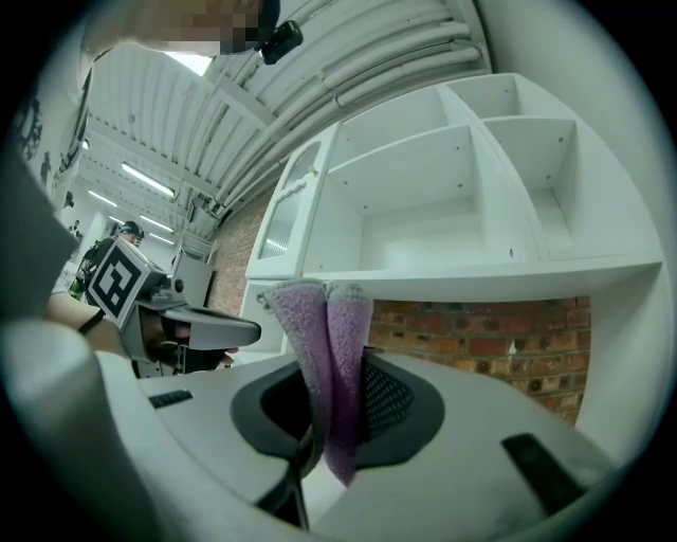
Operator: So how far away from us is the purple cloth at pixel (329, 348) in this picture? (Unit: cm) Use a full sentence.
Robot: Judging by eye, the purple cloth at pixel (329, 348) is 8.5 cm from the camera.
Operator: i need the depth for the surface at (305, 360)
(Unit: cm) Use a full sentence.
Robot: From where the picture was taken, the surface at (305, 360) is about 7.4 cm away.
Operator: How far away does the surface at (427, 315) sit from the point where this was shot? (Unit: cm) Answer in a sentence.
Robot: The distance between the camera and the surface at (427, 315) comes out to 44.5 cm.
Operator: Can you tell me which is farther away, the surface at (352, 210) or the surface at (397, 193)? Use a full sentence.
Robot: Between the surface at (352, 210) and the surface at (397, 193), the object deeper in the scene is the surface at (352, 210).
